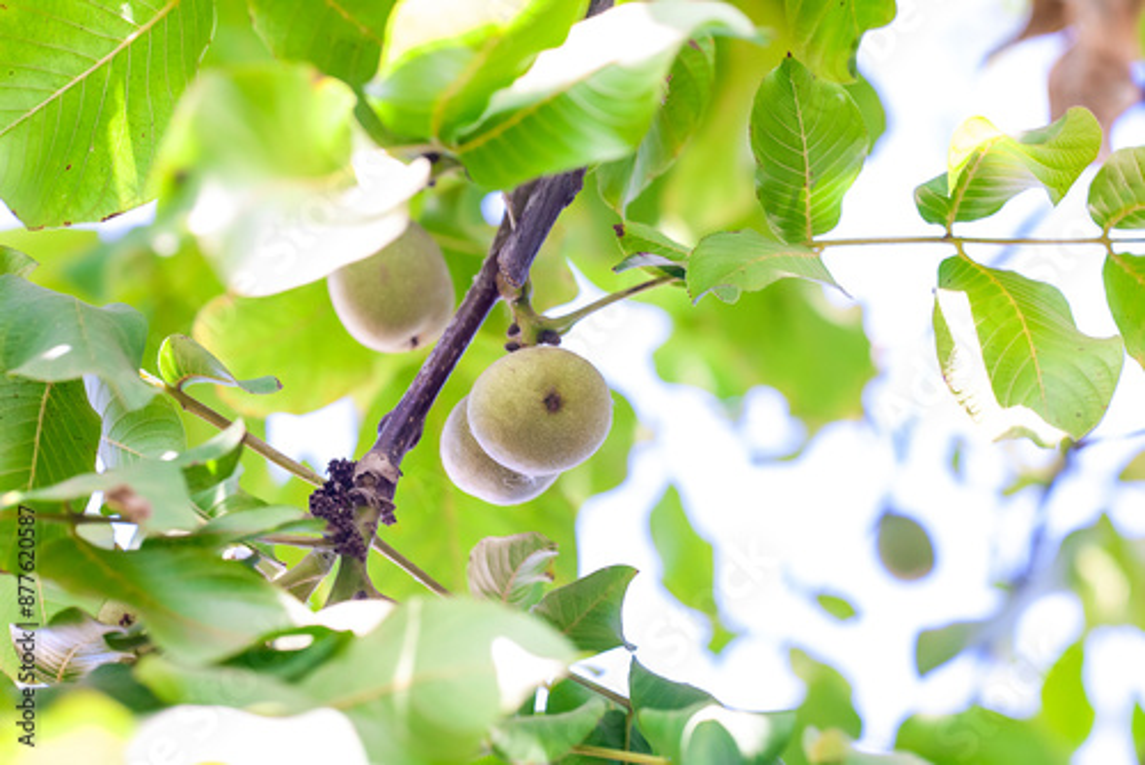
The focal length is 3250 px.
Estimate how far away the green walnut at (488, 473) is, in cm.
92.0
